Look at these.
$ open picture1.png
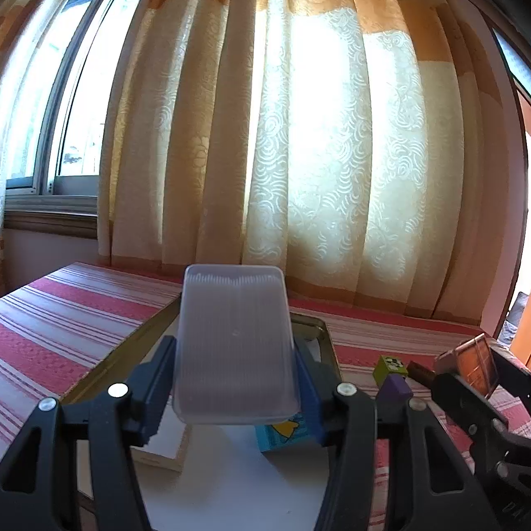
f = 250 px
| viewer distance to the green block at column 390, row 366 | 9.9 inches. |
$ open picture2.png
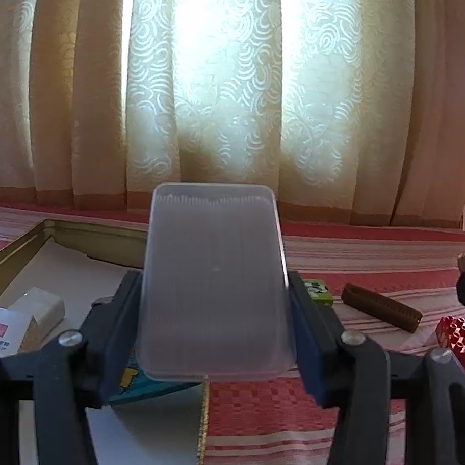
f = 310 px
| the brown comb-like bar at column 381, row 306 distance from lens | 11.0 inches. |
